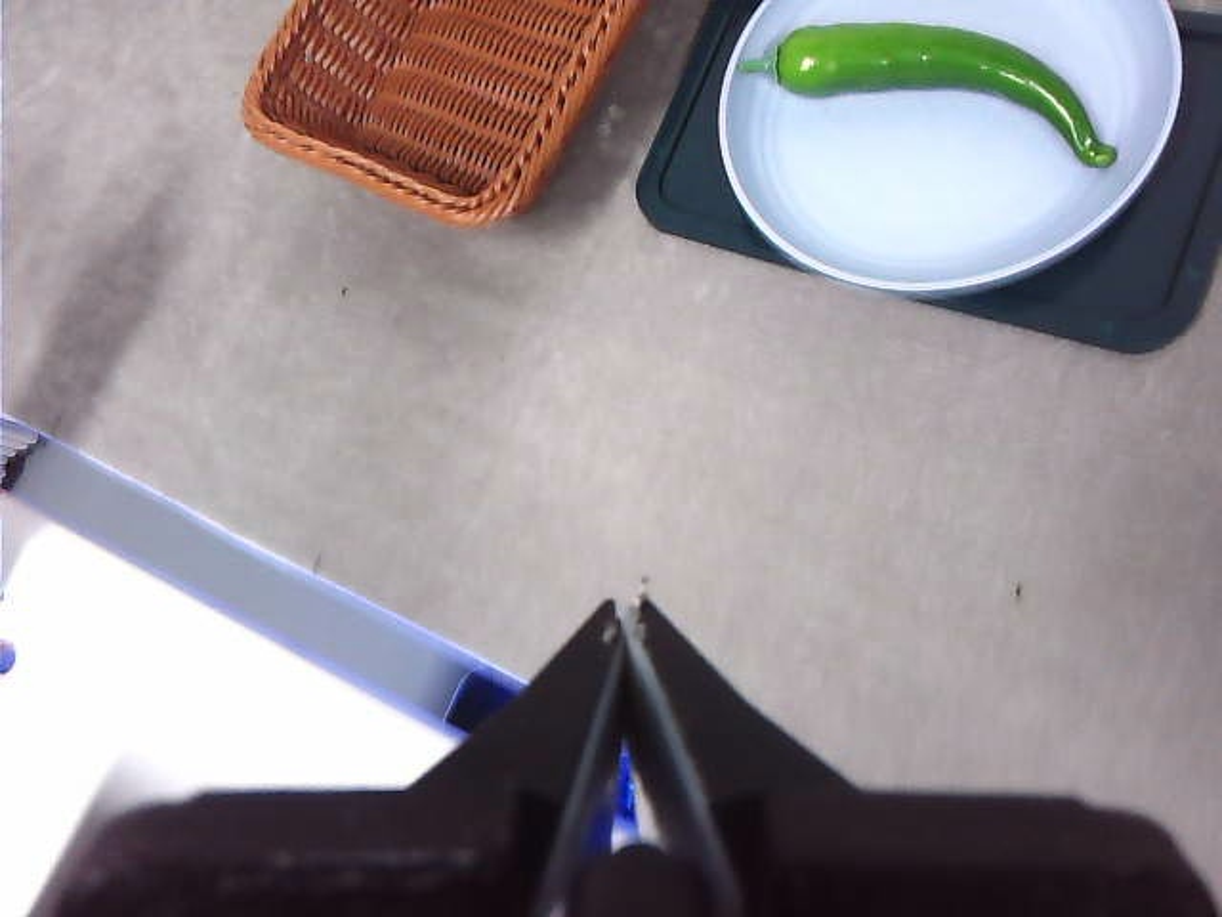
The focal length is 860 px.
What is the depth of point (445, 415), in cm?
46.8
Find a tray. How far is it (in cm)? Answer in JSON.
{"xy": [1127, 295], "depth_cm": 37.8}
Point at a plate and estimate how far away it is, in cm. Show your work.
Location: (940, 191)
Edges: (722, 148), (1161, 148)
Apparent size = 1161 − 722 = 439 px
True size ≈ 19.0 cm
Distance from the camera = focal length × true size ÷ apparent size = 860 × 19.0 ÷ 439 = 37.2 cm
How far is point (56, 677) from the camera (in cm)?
49.8
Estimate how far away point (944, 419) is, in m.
0.391
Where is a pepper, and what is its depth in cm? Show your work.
Location: (850, 56)
Edges: (786, 37), (1086, 112)
Apparent size = √((1086 − 786)² + (112 − 37)²) = 309 px
True size ≈ 14.0 cm
Distance from the camera = focal length × true size ÷ apparent size = 860 × 14.0 ÷ 309 = 39.0 cm
